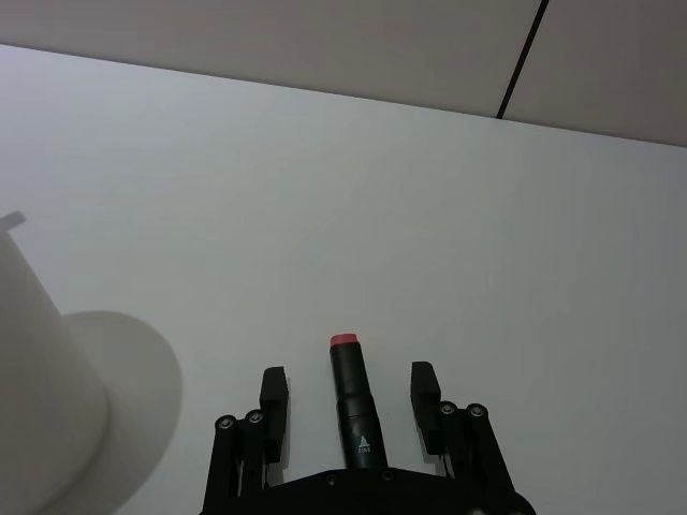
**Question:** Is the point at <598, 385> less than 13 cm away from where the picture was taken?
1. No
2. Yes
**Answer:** 1.

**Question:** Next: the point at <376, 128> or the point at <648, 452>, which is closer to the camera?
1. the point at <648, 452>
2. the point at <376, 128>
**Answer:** 1.

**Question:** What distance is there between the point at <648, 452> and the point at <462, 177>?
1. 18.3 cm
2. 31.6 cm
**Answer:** 1.

